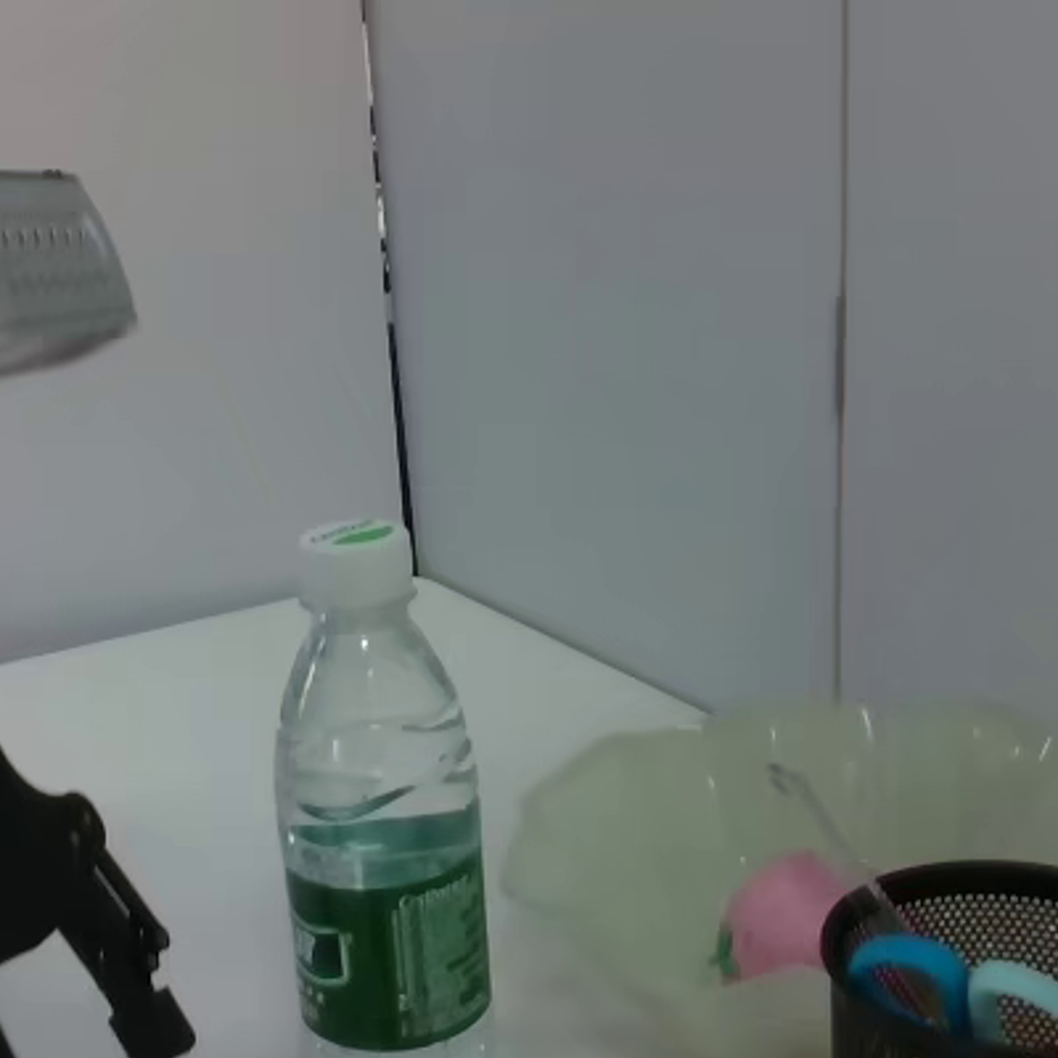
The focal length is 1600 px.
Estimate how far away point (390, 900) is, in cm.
45.0
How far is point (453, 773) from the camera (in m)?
0.45
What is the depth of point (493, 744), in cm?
74.9
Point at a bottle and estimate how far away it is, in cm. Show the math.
Pixel: (376, 805)
Opposite edges: (282, 834), (477, 815)
Apparent size = √((477 - 282)² + (834 - 815)²) = 196 px
Actual size ≈ 5.6 cm
Depth = focal length × actual size / apparent size = 1600 × 5.6 / 196 = 45.7 cm
